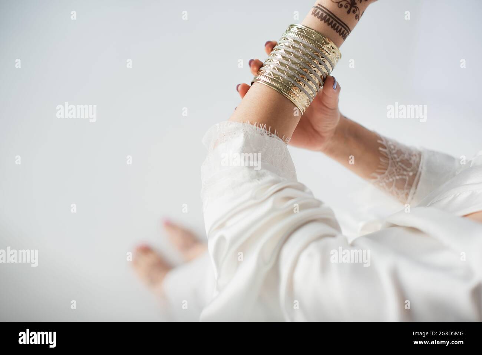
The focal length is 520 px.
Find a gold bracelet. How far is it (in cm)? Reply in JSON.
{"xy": [299, 64], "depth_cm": 60.7}
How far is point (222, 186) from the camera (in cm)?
52.3
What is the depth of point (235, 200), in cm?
50.9
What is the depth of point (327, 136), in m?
0.82
